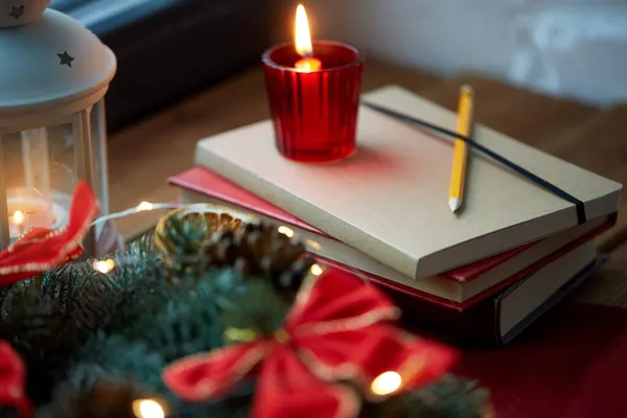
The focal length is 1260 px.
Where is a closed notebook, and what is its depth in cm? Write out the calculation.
Position in the image: (361, 261)
Endpoints: (169, 180), (608, 227)
Size in the image = √((608 - 169)² + (227 - 180)²) = 442 px
Real size ≈ 23.7 cm
Distance = focal length · real size / size in the image = 1260 · 23.7 / 442 = 67.6 cm
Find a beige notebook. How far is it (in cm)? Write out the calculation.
Position in the image: (413, 187)
Endpoints: (196, 162), (617, 209)
Size in the image = √((617 - 196)² + (209 - 162)²) = 424 px
Real size ≈ 23.3 cm
Distance = focal length · real size / size in the image = 1260 · 23.3 / 424 = 69.2 cm
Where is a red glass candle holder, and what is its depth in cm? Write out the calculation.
Position in the image: (315, 101)
Endpoints: (314, 42), (317, 161)
Size in the image = √((317 - 314)² + (161 - 42)²) = 119 px
Real size ≈ 6.7 cm
Distance = focal length · real size / size in the image = 1260 · 6.7 / 119 = 70.9 cm
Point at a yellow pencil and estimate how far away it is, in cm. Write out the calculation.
Position in the image: (461, 149)
Endpoints: (454, 212), (467, 86)
Size in the image = √((467 - 454)² + (212 - 86)²) = 127 px
Real size ≈ 7.2 cm
Distance = focal length · real size / size in the image = 1260 · 7.2 / 127 = 71.4 cm
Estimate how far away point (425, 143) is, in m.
0.75
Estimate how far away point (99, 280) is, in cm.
57.7
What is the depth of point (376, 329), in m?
0.51
